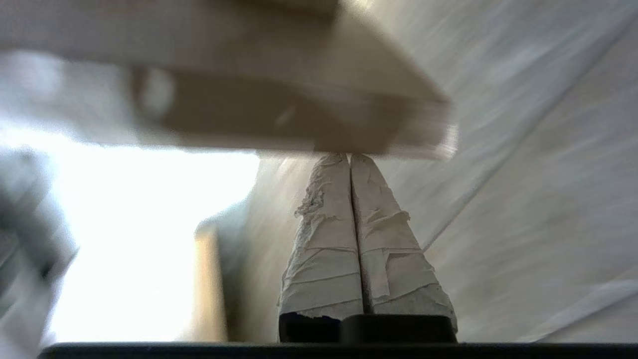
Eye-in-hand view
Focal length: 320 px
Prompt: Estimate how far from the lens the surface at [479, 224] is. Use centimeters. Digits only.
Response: 20.8

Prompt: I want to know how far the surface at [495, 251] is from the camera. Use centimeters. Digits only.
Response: 19.8

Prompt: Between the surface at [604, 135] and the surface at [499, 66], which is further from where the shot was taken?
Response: surface at [499, 66]

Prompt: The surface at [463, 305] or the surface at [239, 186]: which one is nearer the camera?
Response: surface at [463, 305]

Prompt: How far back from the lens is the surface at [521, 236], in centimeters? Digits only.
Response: 18.3

